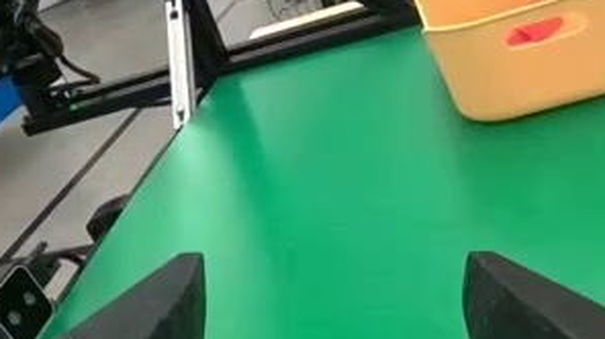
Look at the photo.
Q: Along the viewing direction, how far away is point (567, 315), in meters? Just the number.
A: 0.080
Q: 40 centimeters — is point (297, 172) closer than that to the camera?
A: no
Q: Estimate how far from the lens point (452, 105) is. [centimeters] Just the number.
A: 50.0
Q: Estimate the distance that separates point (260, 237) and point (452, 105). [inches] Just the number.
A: 7.2
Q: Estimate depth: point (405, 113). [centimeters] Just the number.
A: 51.4
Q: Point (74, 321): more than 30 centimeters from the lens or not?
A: yes
